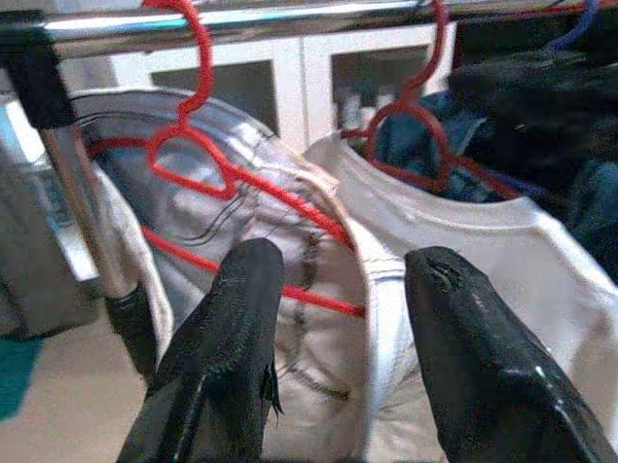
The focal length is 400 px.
**Question:** Who is nearer to the camera, pixel column 359, row 15 or pixel column 445, row 286? Tell me briefly.
**Answer:** Should be pixel column 445, row 286.

**Question:** Tell me the distance from the viewpoint to pixel column 414, row 317. Roughly is fine. Tell me briefly.
**Answer:** Approximately 92 mm.

**Question:** Which has more distance from the camera: pixel column 515, row 232 or pixel column 551, row 362? Answer in a sentence.
**Answer:** Pixel column 515, row 232 sits farther back.

